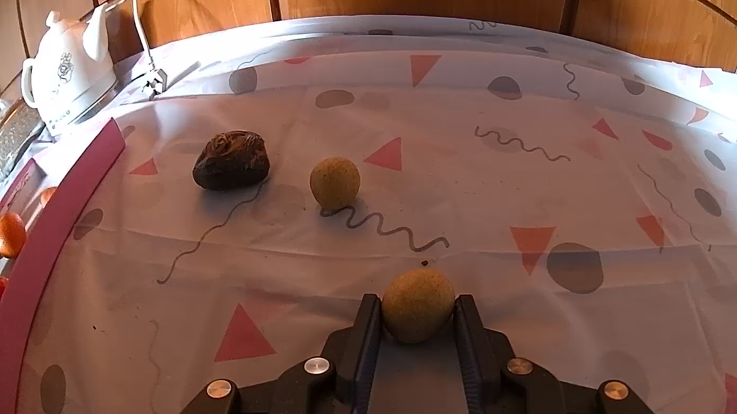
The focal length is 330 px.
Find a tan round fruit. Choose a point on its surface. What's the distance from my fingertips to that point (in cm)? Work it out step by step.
Where the fingertips would meet: pixel (419, 307), depth: about 12.9 cm
Tan round fruit: pixel (419, 298), depth: about 11.0 cm
Forward = object depth - fingertip depth = 11.0 - 12.9 = -1.9 cm
Right of the fingertips: about 0.0 cm
Down from the fingertips: about -0.9 cm
Total distance = sqrt(forward^2 + right^2 + down^2) = sqrt((-1.9)^2 + 0.0^2 + (-0.9)^2) = 2.1 cm
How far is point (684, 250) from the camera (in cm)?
14.9
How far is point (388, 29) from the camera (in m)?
0.353
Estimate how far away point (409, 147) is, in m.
0.202
